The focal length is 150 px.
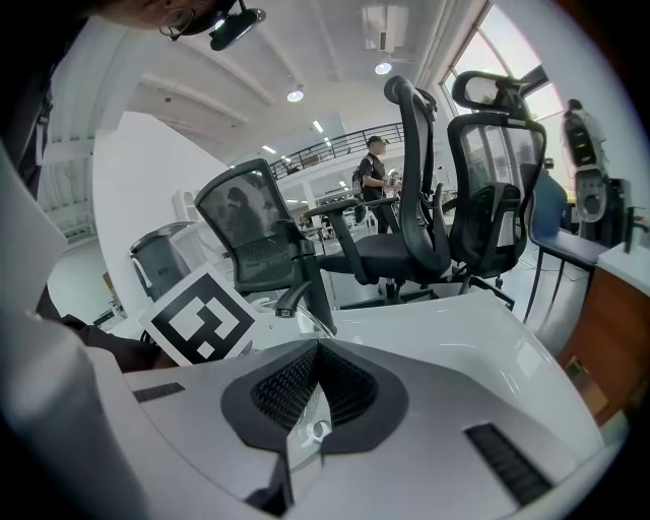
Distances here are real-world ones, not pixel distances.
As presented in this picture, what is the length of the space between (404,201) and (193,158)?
379.4 cm

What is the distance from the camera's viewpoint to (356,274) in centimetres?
59.1

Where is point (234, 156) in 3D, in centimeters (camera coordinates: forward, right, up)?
(445.2, -316.0, 388.1)

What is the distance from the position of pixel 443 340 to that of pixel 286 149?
22.424 feet

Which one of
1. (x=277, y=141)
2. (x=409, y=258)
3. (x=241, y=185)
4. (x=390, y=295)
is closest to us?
(x=409, y=258)

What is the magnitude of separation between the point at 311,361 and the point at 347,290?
3.798 feet

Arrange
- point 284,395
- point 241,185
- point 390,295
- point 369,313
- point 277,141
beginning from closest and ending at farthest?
point 284,395
point 369,313
point 241,185
point 390,295
point 277,141

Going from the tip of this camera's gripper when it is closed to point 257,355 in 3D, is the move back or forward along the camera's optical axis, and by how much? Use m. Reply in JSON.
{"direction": "back", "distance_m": 0.030}

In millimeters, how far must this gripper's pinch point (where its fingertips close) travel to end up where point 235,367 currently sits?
57

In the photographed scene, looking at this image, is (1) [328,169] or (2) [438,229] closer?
(2) [438,229]

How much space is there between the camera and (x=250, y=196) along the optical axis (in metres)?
0.591

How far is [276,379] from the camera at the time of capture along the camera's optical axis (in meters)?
0.063

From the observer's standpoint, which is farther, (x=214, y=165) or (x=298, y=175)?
(x=298, y=175)

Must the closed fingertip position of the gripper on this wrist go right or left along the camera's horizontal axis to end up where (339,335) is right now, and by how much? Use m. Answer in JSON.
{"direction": "right", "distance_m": 0.042}

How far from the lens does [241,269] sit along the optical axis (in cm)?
82.8

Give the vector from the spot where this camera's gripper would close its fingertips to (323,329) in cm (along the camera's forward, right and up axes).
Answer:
(12.0, 1.1, -5.0)

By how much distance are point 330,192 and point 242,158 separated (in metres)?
3.621

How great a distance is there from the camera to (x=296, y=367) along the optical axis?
76 mm

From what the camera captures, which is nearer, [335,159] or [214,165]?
[214,165]

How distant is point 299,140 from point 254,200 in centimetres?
621.7

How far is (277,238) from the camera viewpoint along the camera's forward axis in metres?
0.730

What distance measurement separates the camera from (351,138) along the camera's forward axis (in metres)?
4.758

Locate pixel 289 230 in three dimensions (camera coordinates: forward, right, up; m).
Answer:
(0.204, -0.043, 0.046)

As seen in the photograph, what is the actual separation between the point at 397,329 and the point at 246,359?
0.246m

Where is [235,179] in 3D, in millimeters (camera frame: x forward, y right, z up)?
(530, -350, 344)

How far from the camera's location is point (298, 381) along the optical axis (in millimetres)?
77

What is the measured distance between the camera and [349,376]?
71 mm
